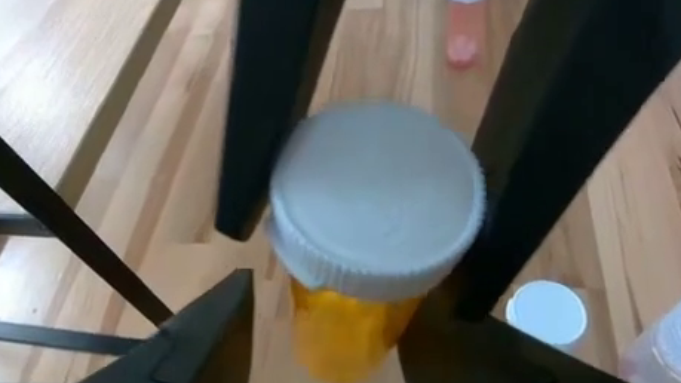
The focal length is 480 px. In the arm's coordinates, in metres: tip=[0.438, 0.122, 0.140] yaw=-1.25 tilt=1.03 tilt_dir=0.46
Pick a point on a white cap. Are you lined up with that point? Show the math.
White cap: pixel (379, 186)
Where the gripper would land if it went straight down: (332, 294)
Error right in the image: about 0.014 m
Error up in the image: about -0.013 m (as if seen from straight overhead; perspective puts the point's pixel above the landing spot)
Image right, in the arm's axes = (cos(yaw), sin(yaw)) = (cos(-1.25), sin(-1.25)) = (0.315, -0.949)
Image up, in the arm's axes = (-sin(yaw), cos(yaw)) = (0.949, 0.315)
Move = error right * image right + error up * image up = 0.014 * (0.315, -0.949) + (-0.013) * (0.949, 0.315) = (-0.008, -0.017) m
Goal = tip + move = (0.438, 0.122) + (-0.008, -0.017) = (0.430, 0.105) m
Length of the move = sqrt((-0.008)^2 + (-0.017)^2) = 0.019 m
Lined up (within 0.02 m)? 0.019 < 0.02, so yes
